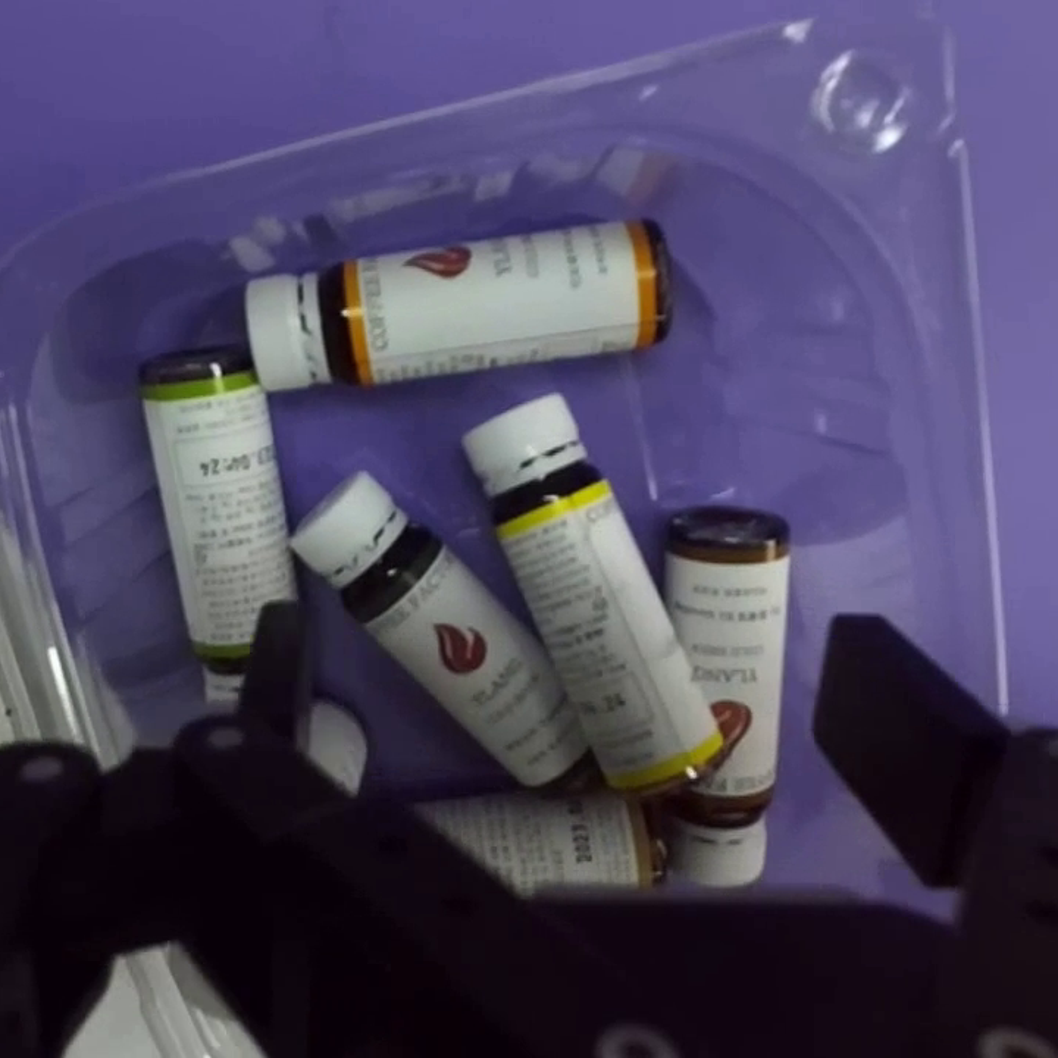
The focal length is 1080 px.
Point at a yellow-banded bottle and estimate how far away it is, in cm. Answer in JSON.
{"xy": [610, 632], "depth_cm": 20.9}
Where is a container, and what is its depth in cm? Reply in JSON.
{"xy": [967, 378], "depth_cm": 22.1}
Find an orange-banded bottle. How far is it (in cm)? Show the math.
Pixel: (506, 300)
Edges: (249, 342), (667, 278)
Span in pixels = √((667 - 249)² + (342 - 278)²) = 423 px
Physical span ≈ 7.7 cm
Distance from the camera = focal length × physical span / span in pixels = 1080 × 7.7 / 423 = 19.7 cm
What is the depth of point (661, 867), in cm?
23.3
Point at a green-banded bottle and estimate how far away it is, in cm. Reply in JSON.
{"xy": [219, 498], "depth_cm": 21.0}
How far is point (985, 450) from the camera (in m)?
0.22
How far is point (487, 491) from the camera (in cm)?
21.7
